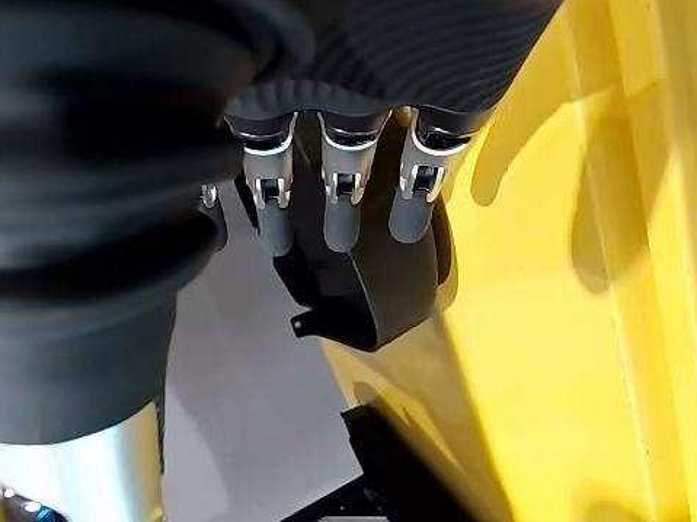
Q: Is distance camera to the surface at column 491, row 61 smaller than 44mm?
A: nope
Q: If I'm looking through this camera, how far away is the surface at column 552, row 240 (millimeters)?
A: Approximately 151mm.
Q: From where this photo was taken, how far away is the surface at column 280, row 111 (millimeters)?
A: Close to 95mm.
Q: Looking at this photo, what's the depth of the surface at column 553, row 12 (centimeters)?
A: Looks like 8.1cm.
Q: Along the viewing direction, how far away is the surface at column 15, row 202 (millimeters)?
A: 43mm or so.
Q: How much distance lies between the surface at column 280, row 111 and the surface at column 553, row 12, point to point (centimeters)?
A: Close to 4.9cm.
